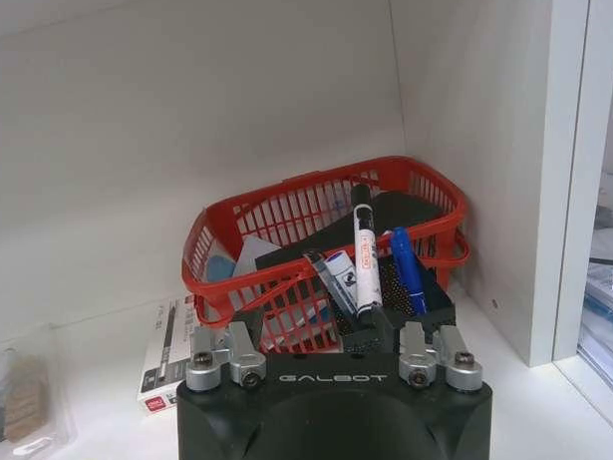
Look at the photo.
which farther the surface at (467, 276) vs the surface at (153, 188): surface at (153, 188)
which farther the surface at (60, 381) vs the surface at (562, 269): surface at (60, 381)
which farther the surface at (274, 310) vs the surface at (12, 359): surface at (12, 359)
